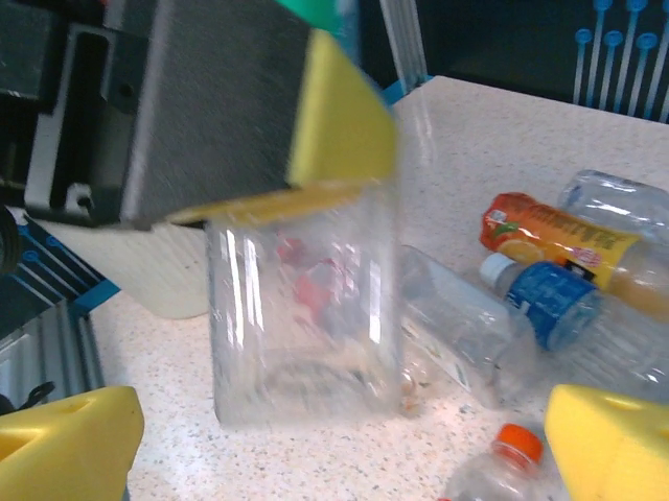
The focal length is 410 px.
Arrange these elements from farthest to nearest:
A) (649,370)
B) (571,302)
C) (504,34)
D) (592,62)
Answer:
(504,34) > (592,62) > (571,302) > (649,370)

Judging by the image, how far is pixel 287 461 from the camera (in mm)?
350

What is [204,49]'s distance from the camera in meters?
0.085

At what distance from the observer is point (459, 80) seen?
0.704m

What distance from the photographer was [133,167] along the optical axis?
85 mm

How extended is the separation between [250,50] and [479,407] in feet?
1.067

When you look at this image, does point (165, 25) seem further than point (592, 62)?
No

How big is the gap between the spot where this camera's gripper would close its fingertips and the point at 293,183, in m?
0.052

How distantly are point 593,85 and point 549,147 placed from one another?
0.113m

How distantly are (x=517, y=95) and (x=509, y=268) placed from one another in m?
0.388

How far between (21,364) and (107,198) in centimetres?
62.4

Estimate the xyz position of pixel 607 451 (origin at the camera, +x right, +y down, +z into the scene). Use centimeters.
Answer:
(4.9, 3.6, 7.3)

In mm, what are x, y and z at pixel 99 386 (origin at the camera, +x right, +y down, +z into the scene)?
(-279, 156, 479)

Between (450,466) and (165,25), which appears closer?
(165,25)

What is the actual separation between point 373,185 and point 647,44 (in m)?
0.536

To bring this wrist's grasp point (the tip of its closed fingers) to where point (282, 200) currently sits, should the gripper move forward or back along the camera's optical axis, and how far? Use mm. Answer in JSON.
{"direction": "forward", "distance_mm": 20}

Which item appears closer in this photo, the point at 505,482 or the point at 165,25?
the point at 165,25

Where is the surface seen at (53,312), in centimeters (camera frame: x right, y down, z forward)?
(-43.0, 8.8, 61.7)

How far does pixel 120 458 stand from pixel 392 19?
2.606 feet

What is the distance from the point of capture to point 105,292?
2.046 ft

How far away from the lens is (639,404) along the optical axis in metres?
0.077

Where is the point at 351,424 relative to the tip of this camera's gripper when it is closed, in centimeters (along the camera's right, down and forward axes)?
(1.2, 11.3, 26.1)

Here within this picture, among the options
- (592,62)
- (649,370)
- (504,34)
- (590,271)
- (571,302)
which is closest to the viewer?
(649,370)

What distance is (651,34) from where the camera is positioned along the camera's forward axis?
450mm

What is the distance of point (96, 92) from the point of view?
0.303 ft

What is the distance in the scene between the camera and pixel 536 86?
1.978ft

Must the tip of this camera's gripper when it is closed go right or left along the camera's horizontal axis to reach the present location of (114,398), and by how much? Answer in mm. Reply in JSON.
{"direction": "left", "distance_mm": 47}
